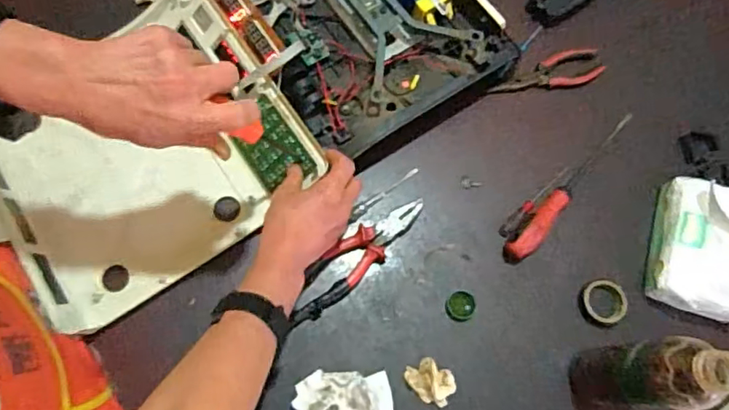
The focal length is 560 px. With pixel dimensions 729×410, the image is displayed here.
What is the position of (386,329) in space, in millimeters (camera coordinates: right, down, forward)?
(22, 139, 647)

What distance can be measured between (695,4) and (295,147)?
609mm

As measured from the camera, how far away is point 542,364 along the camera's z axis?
2.125 feet

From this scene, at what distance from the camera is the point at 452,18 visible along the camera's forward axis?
0.722 meters

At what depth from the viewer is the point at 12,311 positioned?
0.491 meters

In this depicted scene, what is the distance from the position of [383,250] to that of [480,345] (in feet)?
0.486

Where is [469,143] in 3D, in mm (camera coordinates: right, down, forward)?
(129, -78, 718)

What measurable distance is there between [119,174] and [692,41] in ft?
2.547

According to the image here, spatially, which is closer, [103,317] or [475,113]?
[103,317]

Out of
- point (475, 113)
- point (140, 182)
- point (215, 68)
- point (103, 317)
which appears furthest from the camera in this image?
point (475, 113)

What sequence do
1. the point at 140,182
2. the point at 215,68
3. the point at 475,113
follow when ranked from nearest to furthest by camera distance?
the point at 215,68, the point at 140,182, the point at 475,113

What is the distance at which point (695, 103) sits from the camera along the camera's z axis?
0.769 meters

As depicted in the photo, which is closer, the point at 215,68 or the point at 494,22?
the point at 215,68

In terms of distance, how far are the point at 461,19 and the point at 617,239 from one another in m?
0.329

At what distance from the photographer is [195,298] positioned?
0.636 meters

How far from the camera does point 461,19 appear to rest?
72.6 cm

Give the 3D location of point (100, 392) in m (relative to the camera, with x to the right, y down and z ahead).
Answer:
(-0.272, 0.193, 0.567)

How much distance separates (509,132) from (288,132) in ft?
0.922

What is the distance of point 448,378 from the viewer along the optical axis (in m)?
0.626

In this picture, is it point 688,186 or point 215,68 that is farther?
point 688,186

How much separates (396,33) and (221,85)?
0.345 m

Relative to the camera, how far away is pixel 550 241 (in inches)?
27.24

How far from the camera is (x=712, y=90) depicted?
779 mm
